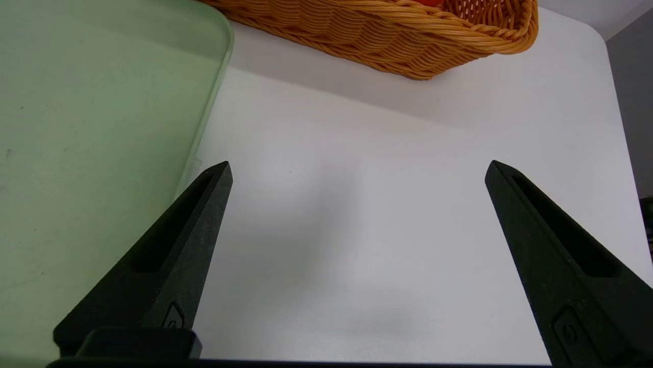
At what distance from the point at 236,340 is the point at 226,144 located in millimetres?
132

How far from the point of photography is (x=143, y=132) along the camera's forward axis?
22.9cm

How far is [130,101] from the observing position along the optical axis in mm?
234

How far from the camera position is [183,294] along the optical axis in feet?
0.26

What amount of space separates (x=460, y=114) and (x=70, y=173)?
0.31 meters

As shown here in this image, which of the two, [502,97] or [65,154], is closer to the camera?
[65,154]

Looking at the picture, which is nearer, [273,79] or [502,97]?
[273,79]

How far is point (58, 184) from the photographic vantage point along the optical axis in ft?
0.67

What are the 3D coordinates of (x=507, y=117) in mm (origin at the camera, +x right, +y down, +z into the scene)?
(172, -67, 318)

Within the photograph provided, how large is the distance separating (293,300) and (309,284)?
1.5 centimetres

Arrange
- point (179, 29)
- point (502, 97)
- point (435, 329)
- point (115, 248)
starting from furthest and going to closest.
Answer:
point (502, 97), point (179, 29), point (435, 329), point (115, 248)

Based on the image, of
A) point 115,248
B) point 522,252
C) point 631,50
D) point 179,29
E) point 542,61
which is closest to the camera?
point 522,252

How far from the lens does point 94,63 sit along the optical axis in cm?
23.8

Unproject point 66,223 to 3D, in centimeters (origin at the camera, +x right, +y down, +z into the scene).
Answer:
(-15.9, 2.2, 19.9)

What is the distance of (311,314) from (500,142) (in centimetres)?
22.8

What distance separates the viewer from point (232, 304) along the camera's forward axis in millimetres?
206

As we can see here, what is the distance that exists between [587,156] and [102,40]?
0.44 metres

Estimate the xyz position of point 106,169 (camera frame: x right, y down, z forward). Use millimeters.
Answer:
(-146, -11, 215)

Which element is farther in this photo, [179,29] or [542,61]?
[542,61]

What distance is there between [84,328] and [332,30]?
0.25 meters

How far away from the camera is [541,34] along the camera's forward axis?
37.7 centimetres

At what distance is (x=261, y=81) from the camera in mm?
267

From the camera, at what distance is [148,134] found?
230 mm
